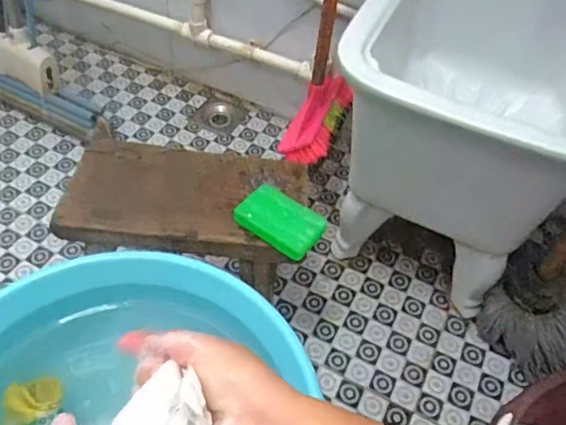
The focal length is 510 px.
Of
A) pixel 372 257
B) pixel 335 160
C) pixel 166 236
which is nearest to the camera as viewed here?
pixel 166 236

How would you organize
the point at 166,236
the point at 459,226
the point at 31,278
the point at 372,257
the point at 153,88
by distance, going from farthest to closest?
the point at 153,88
the point at 372,257
the point at 459,226
the point at 166,236
the point at 31,278

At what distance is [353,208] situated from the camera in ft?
2.72

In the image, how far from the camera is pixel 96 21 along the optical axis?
1349 mm

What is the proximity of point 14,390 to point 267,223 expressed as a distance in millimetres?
315

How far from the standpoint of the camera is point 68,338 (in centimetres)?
49.4

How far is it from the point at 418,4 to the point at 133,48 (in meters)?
0.72

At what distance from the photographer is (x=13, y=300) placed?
45.9cm

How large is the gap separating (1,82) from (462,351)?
1040mm

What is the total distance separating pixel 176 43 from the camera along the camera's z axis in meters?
1.19

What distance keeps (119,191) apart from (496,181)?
468 mm

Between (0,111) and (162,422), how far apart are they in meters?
1.06

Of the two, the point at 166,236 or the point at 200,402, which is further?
the point at 166,236

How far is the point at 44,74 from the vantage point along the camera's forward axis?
102.1 cm

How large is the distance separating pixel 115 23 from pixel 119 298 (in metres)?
0.92

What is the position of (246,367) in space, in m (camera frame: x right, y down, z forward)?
(-0.020, 0.083, 0.275)

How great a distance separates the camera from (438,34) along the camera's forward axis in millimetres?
800

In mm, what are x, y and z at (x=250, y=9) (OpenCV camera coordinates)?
(-65, -400, 1021)

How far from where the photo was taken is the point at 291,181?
0.72 m

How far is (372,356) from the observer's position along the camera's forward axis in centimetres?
80.5

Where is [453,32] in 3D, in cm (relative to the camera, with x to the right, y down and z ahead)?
(26.0, -27.5, 79.2)

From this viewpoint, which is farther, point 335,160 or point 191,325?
point 335,160

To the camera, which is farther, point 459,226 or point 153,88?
point 153,88
